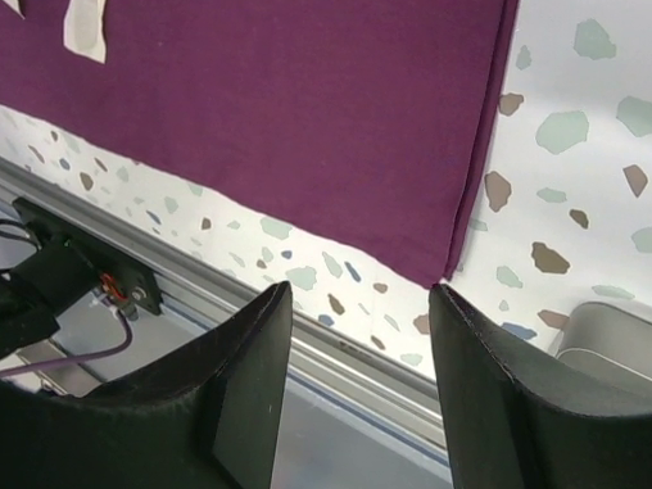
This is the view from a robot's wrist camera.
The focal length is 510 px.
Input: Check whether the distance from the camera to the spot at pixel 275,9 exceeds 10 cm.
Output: yes
